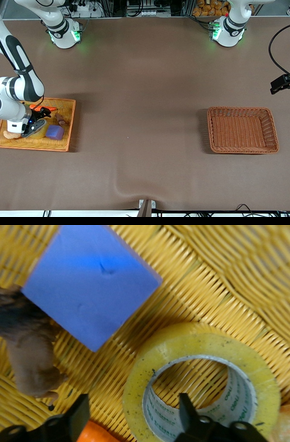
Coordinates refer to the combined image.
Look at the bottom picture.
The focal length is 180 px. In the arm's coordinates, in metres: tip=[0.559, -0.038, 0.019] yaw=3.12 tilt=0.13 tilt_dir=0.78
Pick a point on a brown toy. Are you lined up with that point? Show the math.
Brown toy: pixel (31, 355)
Where the gripper would land: (134, 397)
Offset right in the picture ~ -0.066 m
Offset up in the picture ~ 0.054 m
Picture right, in the arm's axes = (cos(yaw), sin(yaw)) = (cos(3.12), sin(3.12)) = (-1.000, 0.022)
Picture up, in the arm's axes = (-sin(yaw), cos(yaw)) = (-0.022, -1.000)
Move = offset right * picture right + offset up * picture up = -0.066 * (-1.000, 0.022) + 0.054 * (-0.022, -1.000) = (0.065, -0.055) m
Goal = tip + move = (0.559, -0.038) + (0.065, -0.055) = (0.624, -0.093) m
Distance to move = sqrt(0.065**2 + (-0.055)**2) = 0.085 m
Lined up (within 0.02 m)? 0.085 >= 0.02, so no
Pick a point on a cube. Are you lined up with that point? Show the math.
Cube: pixel (89, 283)
Where the gripper would land: (134, 397)
Offset right in the picture ~ -0.016 m
Offset up in the picture ~ 0.101 m
Picture right, in the arm's axes = (cos(yaw), sin(yaw)) = (cos(3.12), sin(3.12)) = (-1.000, 0.022)
Picture up, in the arm's axes = (-sin(yaw), cos(yaw)) = (-0.022, -1.000)
Move = offset right * picture right + offset up * picture up = -0.016 * (-1.000, 0.022) + 0.101 * (-0.022, -1.000) = (0.014, -0.101) m
Goal = tip + move = (0.559, -0.038) + (0.014, -0.101) = (0.573, -0.139) m
Distance to move = sqrt(0.014**2 + (-0.101)**2) = 0.102 m
Lined up (within 0.02 m)? 0.102 >= 0.02, so no
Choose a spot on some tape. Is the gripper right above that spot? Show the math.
Tape: pixel (179, 346)
Where the gripper would land: (134, 397)
Offset right in the picture ~ 0.037 m
Offset up in the picture ~ 0.061 m
Picture right, in the arm's axes = (cos(yaw), sin(yaw)) = (cos(3.12), sin(3.12)) = (-1.000, 0.022)
Picture up, in the arm's axes = (-sin(yaw), cos(yaw)) = (-0.022, -1.000)
Move = offset right * picture right + offset up * picture up = 0.037 * (-1.000, 0.022) + 0.061 * (-0.022, -1.000) = (-0.038, -0.060) m
Goal = tip + move = (0.559, -0.038) + (-0.038, -0.060) = (0.521, -0.098) m
Distance to move = sqrt((-0.038)**2 + (-0.060)**2) = 0.071 m
Lined up (within 0.02 m)? 0.071 >= 0.02, so no
